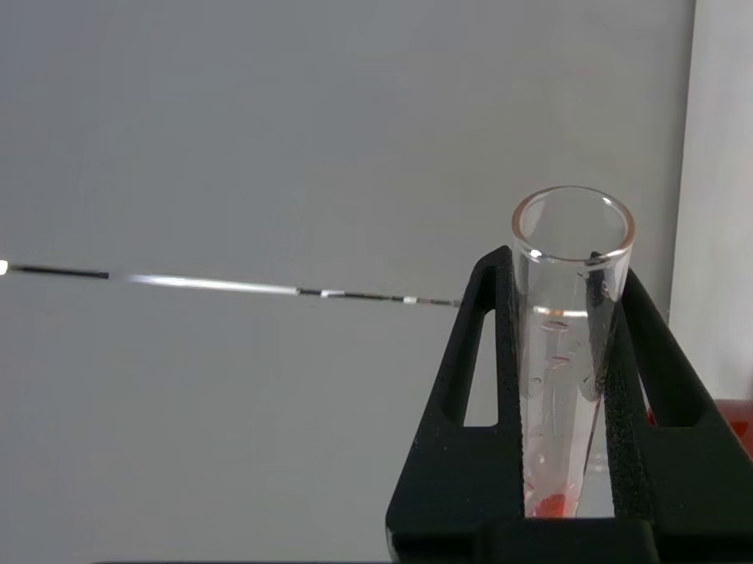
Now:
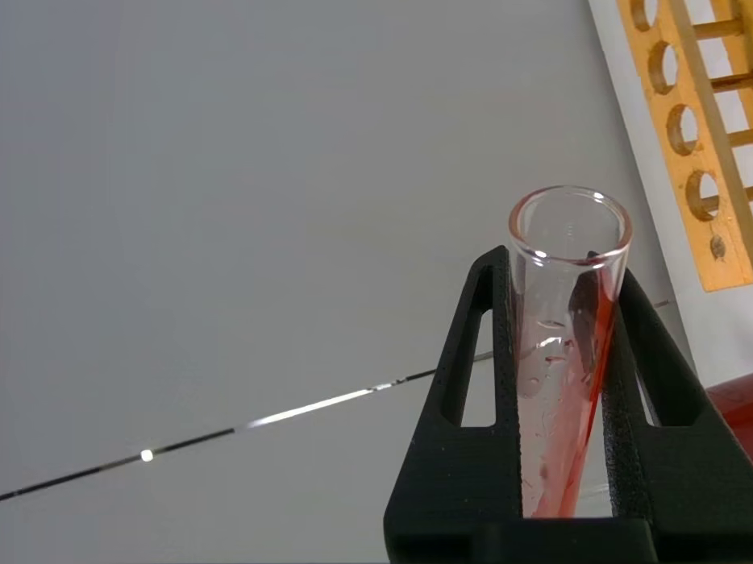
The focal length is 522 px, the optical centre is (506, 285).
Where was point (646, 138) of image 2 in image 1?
[702, 167]
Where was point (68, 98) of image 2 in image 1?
out of view
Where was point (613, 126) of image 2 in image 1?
[672, 145]
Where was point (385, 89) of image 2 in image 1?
[491, 21]
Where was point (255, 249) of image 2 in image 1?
[314, 119]
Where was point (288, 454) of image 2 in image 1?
[274, 330]
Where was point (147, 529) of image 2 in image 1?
[103, 354]
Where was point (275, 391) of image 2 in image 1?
[283, 264]
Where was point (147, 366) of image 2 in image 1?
[163, 190]
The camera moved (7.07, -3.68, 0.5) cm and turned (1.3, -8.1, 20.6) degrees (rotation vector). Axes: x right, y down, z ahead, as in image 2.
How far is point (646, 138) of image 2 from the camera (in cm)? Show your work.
In image 1: (702, 167)
Lens distortion: small
Without the rotation = (702, 167) rotated by (-1.3, 8.1, -20.6) degrees = (732, 95)
Shift in x = 732 − 646 = 86 px
Pixels from centre = 732 − 506 = 226 px
Depth = (focal length × move right − pixels from centre × move ahead) ÷ shift = (522 × 7.07 − 226 × 0.5) ÷ 86 = (3690.54 − 113) ÷ 86 = 3577.54 ÷ 86 = 41.6 cm
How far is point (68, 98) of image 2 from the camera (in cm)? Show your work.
In image 1: out of view, so can't triangulate
Estimated depth ≈ 36.7 cm
